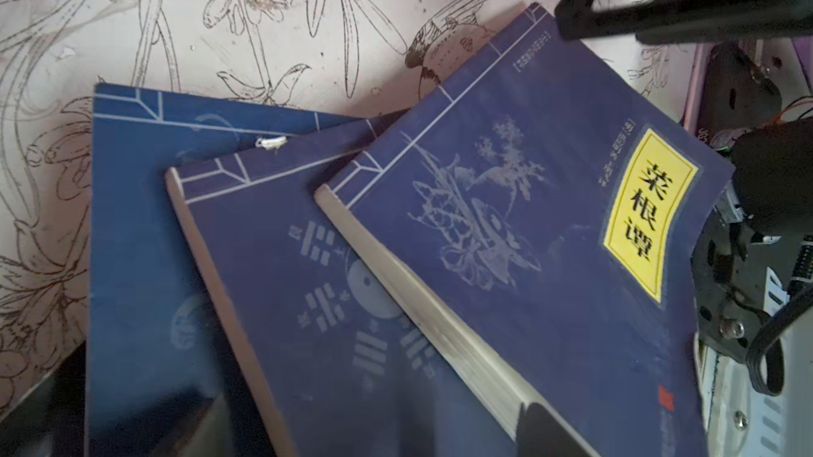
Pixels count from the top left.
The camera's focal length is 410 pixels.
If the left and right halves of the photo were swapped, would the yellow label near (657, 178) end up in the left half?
yes
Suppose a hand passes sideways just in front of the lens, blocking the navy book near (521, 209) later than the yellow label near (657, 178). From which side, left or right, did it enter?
right
